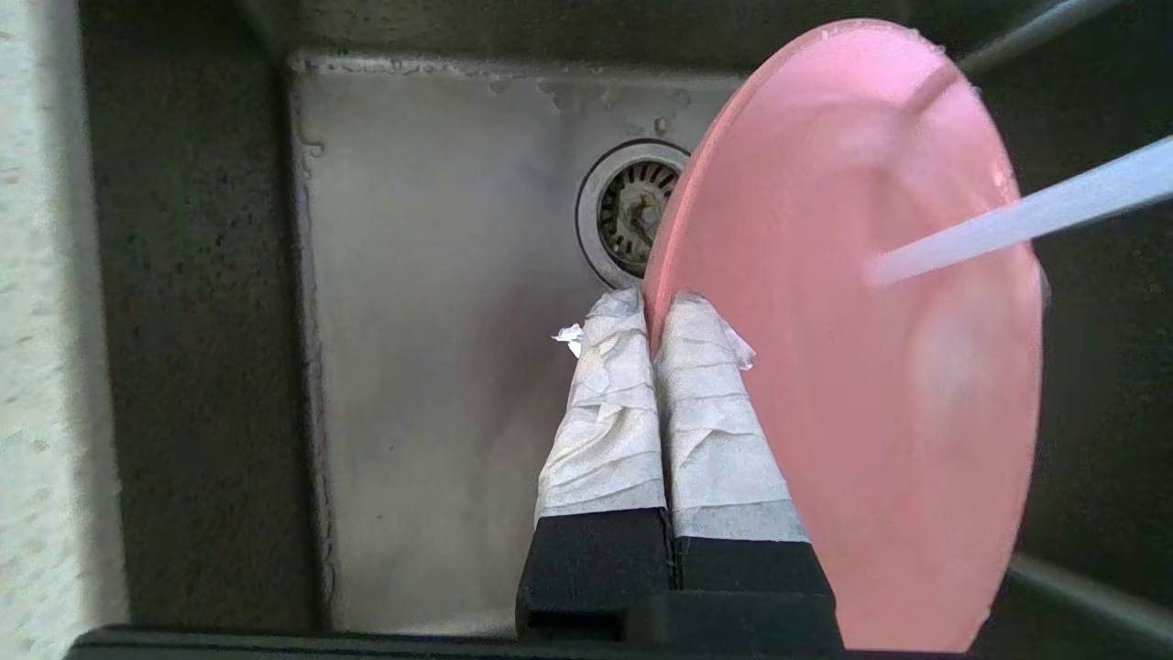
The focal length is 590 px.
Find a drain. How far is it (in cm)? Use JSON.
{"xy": [633, 177], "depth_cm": 47.4}
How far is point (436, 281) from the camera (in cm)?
42.5
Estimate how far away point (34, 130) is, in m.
0.158
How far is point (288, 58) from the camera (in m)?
0.379
